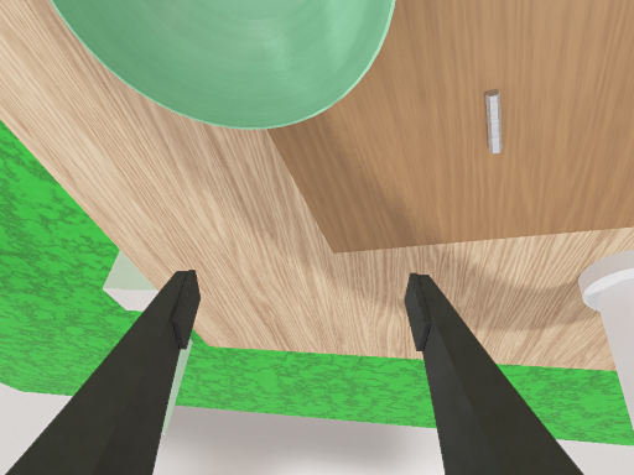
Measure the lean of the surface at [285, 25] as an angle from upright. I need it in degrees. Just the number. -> 47
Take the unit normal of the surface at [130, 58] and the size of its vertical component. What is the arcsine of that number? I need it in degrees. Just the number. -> 14
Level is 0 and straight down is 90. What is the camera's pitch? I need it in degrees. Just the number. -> 35
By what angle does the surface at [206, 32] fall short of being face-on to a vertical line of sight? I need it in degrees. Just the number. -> 48
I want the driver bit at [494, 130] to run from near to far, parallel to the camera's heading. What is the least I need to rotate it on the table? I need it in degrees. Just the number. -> 25
